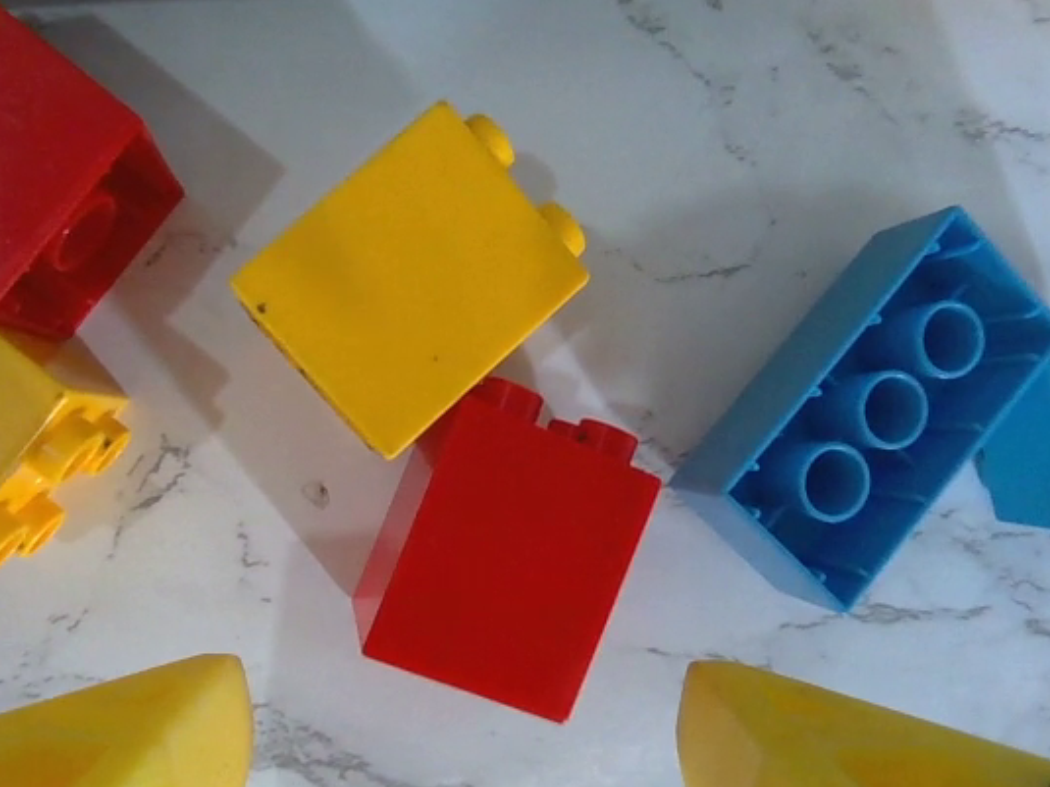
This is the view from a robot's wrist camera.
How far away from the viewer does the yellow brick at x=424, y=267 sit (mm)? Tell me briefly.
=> Along the camera's viewing axis, the yellow brick at x=424, y=267 is 103 mm out.
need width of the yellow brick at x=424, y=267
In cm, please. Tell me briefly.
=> The real width of the yellow brick at x=424, y=267 is roughly 3.8 cm.
